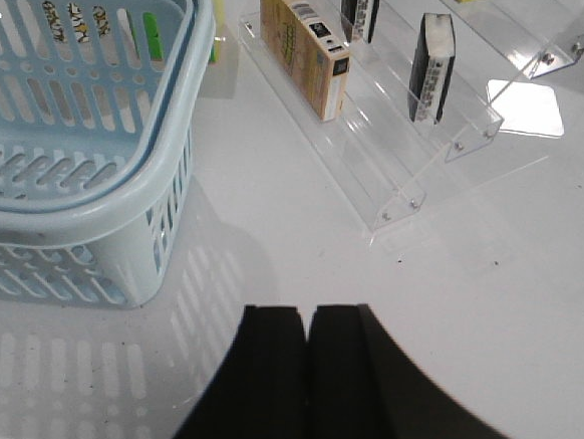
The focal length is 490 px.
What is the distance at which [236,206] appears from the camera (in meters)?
0.468

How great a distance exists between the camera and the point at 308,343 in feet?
0.348

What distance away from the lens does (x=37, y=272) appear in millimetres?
335

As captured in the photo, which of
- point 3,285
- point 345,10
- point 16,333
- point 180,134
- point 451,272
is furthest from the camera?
point 345,10

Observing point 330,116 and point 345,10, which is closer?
point 345,10

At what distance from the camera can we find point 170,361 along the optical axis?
387 millimetres

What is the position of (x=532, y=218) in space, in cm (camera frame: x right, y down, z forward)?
(23.2, -0.1, 47.7)

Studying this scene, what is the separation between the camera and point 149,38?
1.327ft

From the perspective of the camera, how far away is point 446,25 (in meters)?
0.389

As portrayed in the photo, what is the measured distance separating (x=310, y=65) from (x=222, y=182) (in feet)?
0.491

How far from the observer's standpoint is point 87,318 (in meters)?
0.402

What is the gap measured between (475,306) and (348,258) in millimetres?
114

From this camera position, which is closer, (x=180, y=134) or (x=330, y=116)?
(x=180, y=134)

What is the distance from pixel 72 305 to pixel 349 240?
23.9 cm

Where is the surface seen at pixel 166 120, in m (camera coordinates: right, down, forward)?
(-0.069, -0.055, 0.273)

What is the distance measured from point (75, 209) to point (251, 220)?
233 millimetres

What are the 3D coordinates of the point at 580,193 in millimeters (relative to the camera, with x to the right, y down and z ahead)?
(290, -26, 497)

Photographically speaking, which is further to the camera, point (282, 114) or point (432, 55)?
point (282, 114)

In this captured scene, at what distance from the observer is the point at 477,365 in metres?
0.396

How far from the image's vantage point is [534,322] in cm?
41.8

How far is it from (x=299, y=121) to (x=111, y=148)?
193mm

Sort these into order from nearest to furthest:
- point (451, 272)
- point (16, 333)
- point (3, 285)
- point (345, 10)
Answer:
point (3, 285) → point (16, 333) → point (451, 272) → point (345, 10)

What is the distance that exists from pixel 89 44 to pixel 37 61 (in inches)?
2.02
